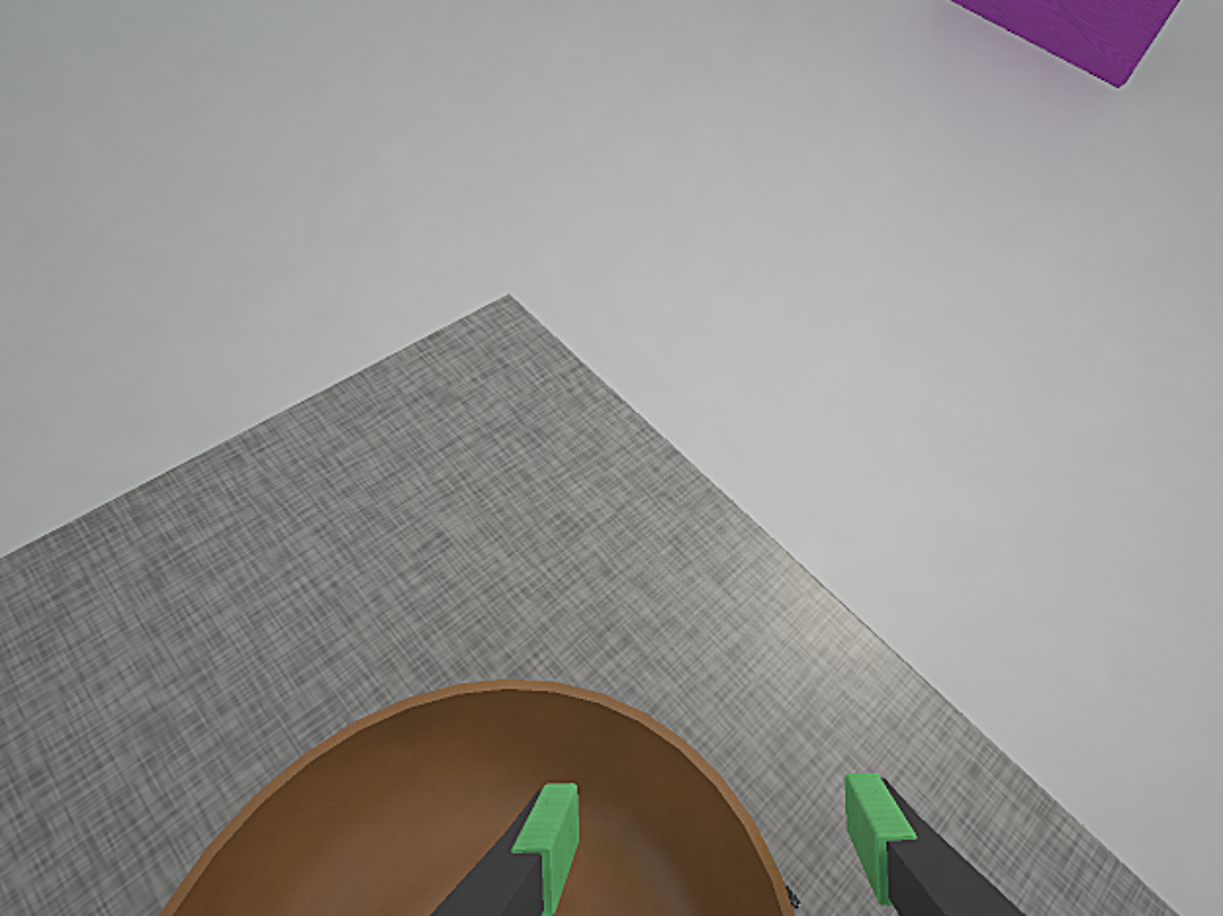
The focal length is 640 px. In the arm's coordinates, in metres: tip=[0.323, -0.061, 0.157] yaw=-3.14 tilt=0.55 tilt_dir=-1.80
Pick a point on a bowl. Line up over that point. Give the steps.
Bowl: at (425, 817)
Where the gripper would land: (684, 823)
Gap right in the image ≈ -0.082 m
Gap up in the image ≈ 0.004 m
Image right, in the arm's axes = (cos(yaw), sin(yaw)) = (cos(-3.14), sin(-3.14)) = (-1.000, -0.002)
Image up, in the arm's axes = (-sin(yaw), cos(yaw)) = (0.002, -1.000)
Move = gap right · image right + gap up · image up = -0.082 · (-1.000, -0.002) + 0.004 · (0.002, -1.000) = (0.082, -0.004) m
Goal = tip + move = (0.323, -0.061) + (0.082, -0.004) = (0.405, -0.065) m
Length of the move = √(0.082² + (-0.004)²) = 0.082 m
Already lined up (within 0.02 m)? 0.082 ≥ 0.02, so no
